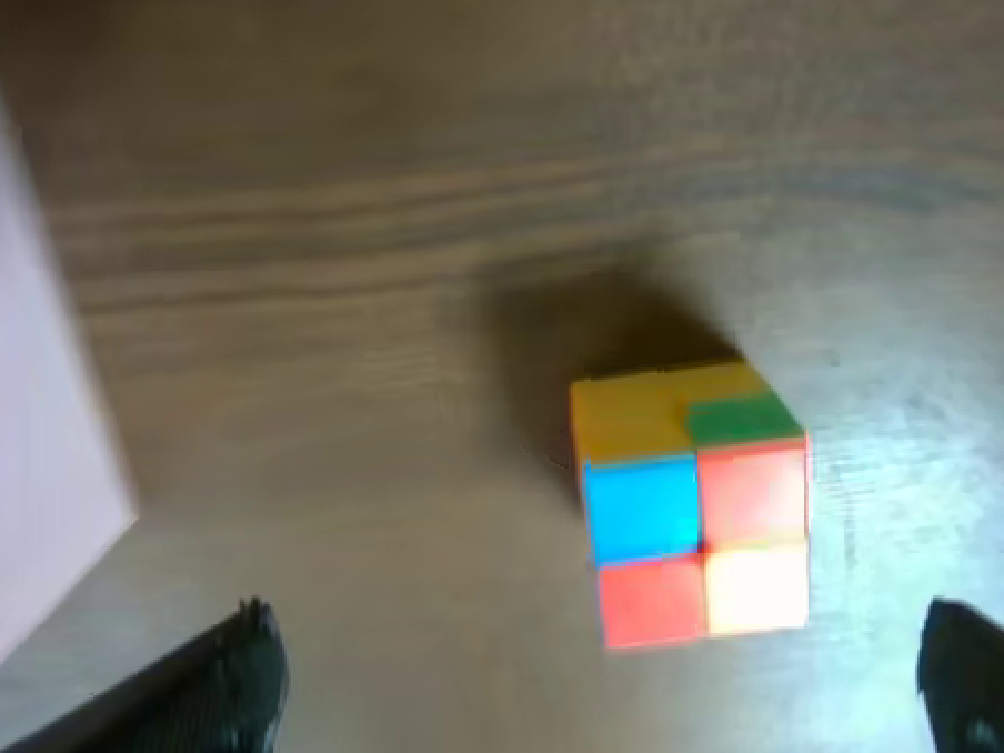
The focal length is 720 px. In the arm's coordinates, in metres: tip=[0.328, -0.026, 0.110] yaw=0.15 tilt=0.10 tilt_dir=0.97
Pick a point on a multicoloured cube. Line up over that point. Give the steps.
Multicoloured cube: pixel (691, 440)
Spot straight below the gripper: (557, 367)
Error right in the image ≈ 0.029 m
Error up in the image ≈ -0.003 m
Image right, in the arm's axes = (cos(yaw), sin(yaw)) = (cos(0.15), sin(0.15)) = (0.989, 0.149)
Image up, in the arm's axes = (-sin(yaw), cos(yaw)) = (-0.149, 0.989)
Move = error right × image right + error up × image up = 0.029 × (0.989, 0.149) + (-0.003) × (-0.149, 0.989) = (0.029, 0.001) m
Target = tip + move = (0.328, -0.026) + (0.029, 0.001) = (0.357, -0.025) m
Length of the move = √(0.029² + 0.001²) = 0.029 m
Lined up to begin with (within 0.02 m)? 0.029 ≥ 0.02, so no
